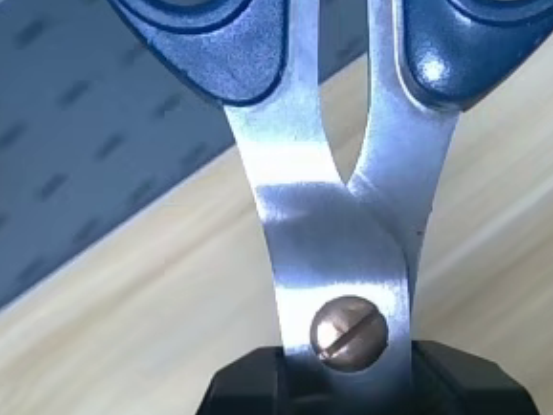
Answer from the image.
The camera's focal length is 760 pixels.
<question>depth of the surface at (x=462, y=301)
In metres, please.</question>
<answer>0.237 metres</answer>
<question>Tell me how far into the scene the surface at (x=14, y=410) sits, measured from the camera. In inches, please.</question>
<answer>10.4 inches</answer>
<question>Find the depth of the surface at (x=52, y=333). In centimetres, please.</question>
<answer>28.2 centimetres</answer>
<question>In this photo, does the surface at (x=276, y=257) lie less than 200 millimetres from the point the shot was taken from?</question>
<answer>yep</answer>
